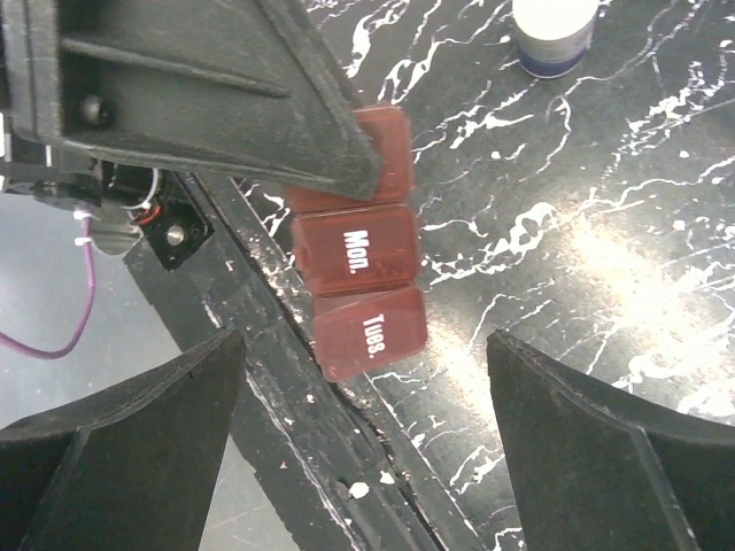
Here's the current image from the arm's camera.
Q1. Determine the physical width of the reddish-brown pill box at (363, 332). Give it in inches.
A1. Maybe 1.5 in.

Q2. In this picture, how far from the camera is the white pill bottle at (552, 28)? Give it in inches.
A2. About 10.9 in from the camera.

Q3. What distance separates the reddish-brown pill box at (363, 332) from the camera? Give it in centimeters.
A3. Close to 15.5 cm.

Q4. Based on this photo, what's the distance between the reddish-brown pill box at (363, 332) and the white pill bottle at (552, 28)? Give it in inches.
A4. Looks like 9.5 in.

